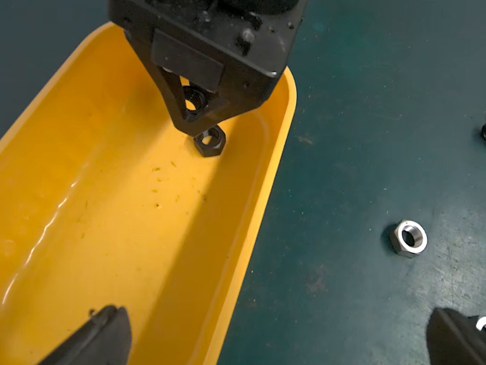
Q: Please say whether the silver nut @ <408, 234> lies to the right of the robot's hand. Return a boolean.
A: true
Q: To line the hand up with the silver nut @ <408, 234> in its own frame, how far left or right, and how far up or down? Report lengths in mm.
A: 103 millimetres right and 86 millimetres down.
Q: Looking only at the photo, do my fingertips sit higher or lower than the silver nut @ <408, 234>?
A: Lower.
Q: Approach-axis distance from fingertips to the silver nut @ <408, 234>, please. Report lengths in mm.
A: 134 millimetres forward.
